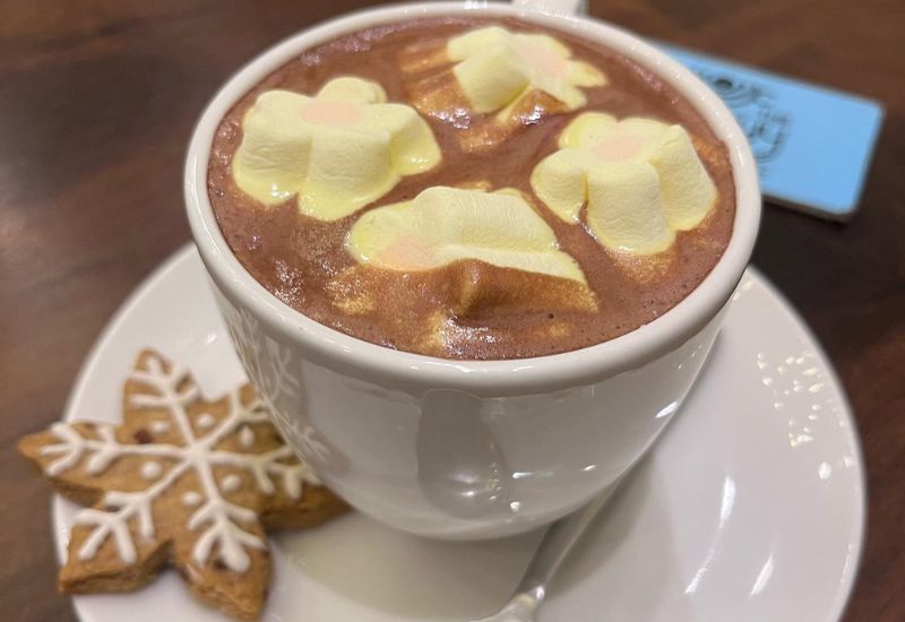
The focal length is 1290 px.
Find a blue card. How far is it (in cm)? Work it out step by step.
Location: (796, 135)
Edge pixels: (661, 44), (862, 187)
Span in pixels = √((862 − 661)² + (187 − 44)²) = 247 px
Actual span ≈ 5.9 cm
Distance from the camera = focal length × actual span / span in pixels = 1290 × 5.9 / 247 = 30.8 cm
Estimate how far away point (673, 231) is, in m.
0.190
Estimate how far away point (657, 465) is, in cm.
22.3
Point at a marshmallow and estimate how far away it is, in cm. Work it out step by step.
Location: (459, 234)
Edge pixels: (351, 230), (577, 264)
Span in pixels = √((577 − 351)² + (264 − 230)²) = 229 px
Actual span ≈ 3.2 cm
Distance from the camera = focal length × actual span / span in pixels = 1290 × 3.2 / 229 = 18.0 cm
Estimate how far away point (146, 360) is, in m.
0.231
